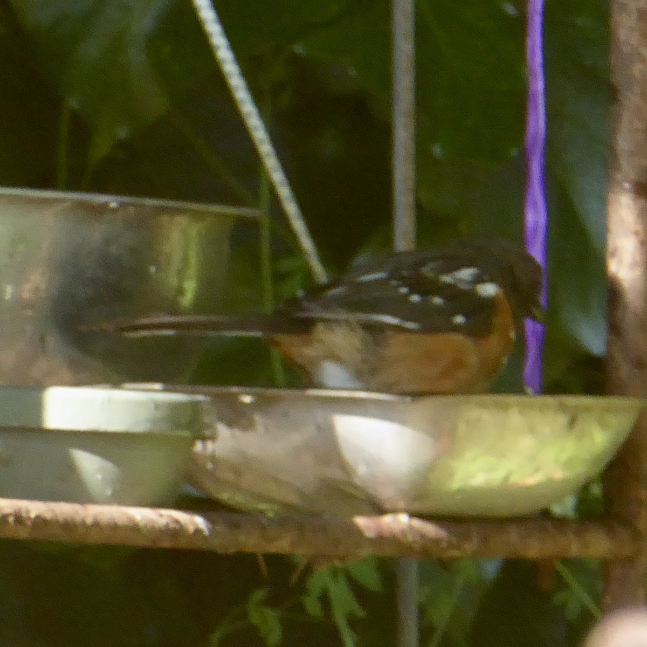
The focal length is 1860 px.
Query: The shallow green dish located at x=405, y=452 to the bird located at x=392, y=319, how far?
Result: around 12.2cm
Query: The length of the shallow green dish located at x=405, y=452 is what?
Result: around 16.6cm
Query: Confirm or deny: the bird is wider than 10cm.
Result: no
